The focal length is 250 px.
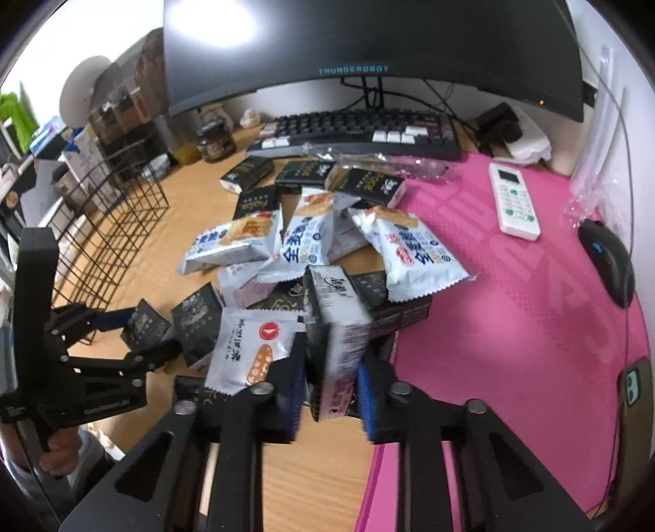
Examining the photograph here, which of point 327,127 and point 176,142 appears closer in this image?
point 327,127

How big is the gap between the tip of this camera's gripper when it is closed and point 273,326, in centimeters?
4.7

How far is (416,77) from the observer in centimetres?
18.7

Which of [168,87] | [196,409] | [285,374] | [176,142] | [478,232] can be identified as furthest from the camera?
[176,142]

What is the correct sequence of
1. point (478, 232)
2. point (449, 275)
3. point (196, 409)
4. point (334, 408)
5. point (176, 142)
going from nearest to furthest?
point (196, 409), point (334, 408), point (449, 275), point (478, 232), point (176, 142)

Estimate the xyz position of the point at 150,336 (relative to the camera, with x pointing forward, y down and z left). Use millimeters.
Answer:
(174, 53, 152)

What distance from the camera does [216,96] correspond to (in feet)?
0.807

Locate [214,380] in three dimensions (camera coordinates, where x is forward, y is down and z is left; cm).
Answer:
(15.0, 7.2, 7.7)

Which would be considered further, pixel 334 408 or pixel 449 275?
pixel 449 275

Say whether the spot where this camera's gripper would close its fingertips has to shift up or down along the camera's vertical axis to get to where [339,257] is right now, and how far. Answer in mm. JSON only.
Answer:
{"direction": "up", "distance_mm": 51}

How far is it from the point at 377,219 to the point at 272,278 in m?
0.087

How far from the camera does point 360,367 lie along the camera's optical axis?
0.095 metres

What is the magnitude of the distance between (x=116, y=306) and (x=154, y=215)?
0.537 ft

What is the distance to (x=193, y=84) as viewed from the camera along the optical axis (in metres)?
0.236

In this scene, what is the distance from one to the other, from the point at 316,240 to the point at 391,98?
36.0 centimetres

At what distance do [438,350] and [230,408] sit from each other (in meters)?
0.141

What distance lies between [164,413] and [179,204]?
0.968ft

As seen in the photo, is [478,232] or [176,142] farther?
[176,142]

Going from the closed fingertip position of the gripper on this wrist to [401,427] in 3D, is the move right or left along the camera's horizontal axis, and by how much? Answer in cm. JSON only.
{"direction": "right", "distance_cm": 2.2}

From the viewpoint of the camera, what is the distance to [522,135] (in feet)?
0.814

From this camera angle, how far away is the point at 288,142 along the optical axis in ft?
1.069

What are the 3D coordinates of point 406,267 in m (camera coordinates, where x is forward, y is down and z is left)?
(0.143, -0.004, -0.047)

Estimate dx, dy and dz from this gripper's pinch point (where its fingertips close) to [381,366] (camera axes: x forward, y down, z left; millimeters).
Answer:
(-35, 0, -21)

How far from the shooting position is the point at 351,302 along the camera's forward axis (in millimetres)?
98

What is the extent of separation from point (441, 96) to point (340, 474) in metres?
0.509

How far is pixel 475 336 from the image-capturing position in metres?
0.157

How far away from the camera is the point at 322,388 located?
10.1 centimetres
